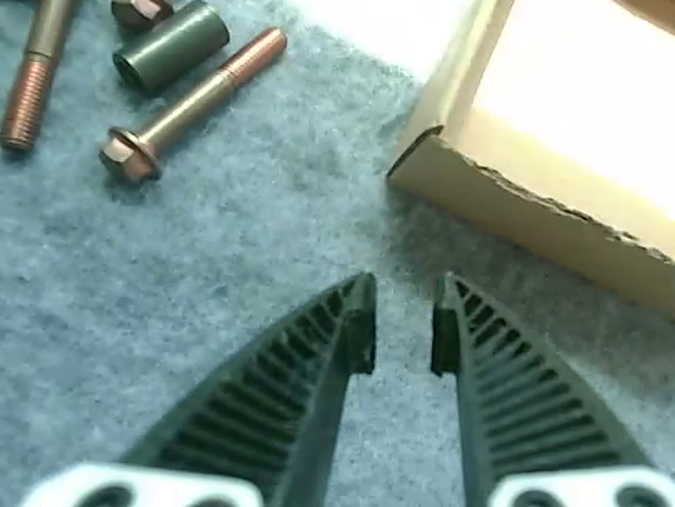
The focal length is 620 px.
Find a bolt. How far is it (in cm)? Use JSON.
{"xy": [191, 107], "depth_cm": 19.8}
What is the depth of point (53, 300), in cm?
17.9
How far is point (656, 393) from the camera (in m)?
0.231
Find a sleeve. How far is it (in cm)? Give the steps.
Location: (174, 47)
Endpoints: (123, 81), (220, 16)
Span in the image = √((220 − 123)² + (81 − 16)²) = 117 px
True span ≈ 3.7 cm
Depth = focal length × true span / span in the image = 620 × 3.7 / 117 = 19.6 cm
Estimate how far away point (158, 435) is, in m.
0.081
